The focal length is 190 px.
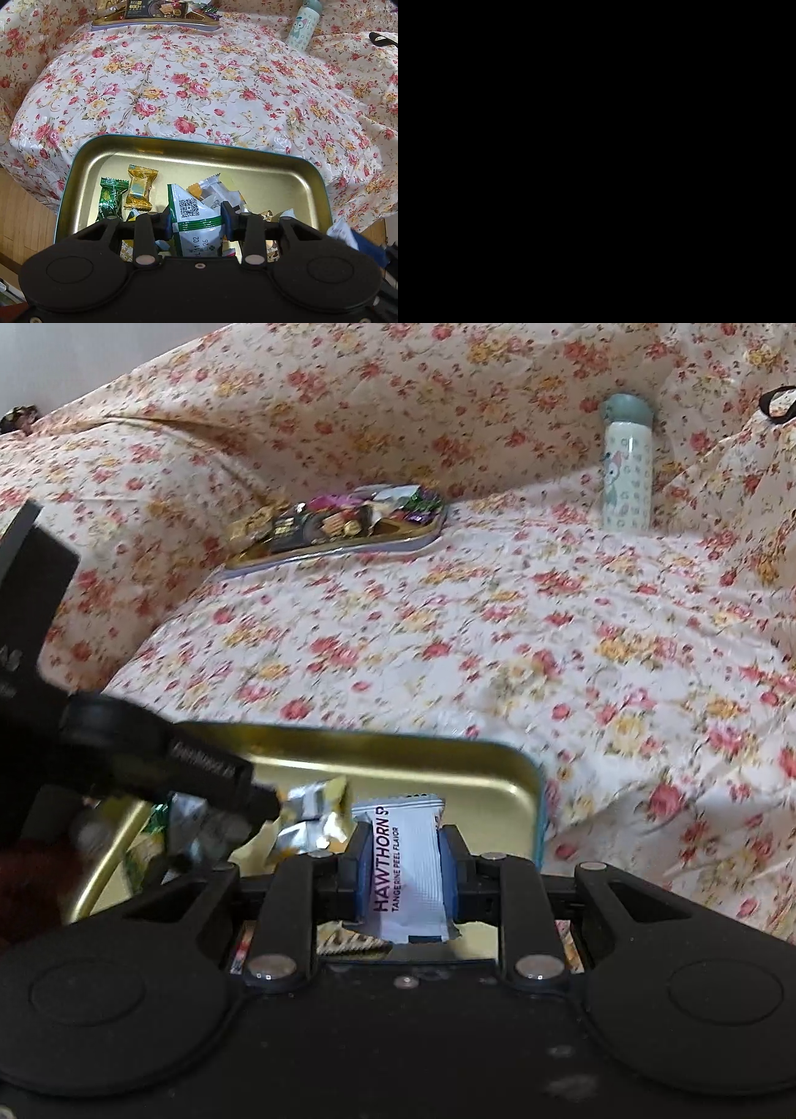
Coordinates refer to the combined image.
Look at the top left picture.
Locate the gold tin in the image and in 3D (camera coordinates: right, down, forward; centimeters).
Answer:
[251, 159], at (6.3, -0.4, 22.8)

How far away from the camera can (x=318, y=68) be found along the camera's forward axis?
1.285 ft

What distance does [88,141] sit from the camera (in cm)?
17.9

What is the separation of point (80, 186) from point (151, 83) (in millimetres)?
174

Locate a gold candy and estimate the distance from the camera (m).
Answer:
[140,187], 0.185 m

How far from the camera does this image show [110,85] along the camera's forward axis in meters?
0.237

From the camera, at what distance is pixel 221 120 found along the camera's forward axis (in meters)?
0.242

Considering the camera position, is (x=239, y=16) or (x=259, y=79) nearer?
(x=259, y=79)

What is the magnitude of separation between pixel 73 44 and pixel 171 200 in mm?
424

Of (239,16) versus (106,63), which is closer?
(106,63)

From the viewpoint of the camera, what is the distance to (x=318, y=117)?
0.967 ft

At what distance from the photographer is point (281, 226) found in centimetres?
8.6

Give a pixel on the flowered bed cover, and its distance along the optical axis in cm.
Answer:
[199, 94], 25.6 cm

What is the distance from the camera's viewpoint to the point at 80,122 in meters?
0.203

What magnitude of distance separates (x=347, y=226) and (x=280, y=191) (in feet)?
0.389

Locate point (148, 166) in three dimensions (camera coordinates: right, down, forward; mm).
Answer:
(-62, 5, 214)

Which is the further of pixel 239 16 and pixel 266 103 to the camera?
pixel 239 16

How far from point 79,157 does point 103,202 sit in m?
0.057

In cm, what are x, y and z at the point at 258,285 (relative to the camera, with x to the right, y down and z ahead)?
(1.8, 3.9, 4.7)

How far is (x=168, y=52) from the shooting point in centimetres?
29.4

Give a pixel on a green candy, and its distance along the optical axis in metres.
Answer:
(109,198), 0.174 metres
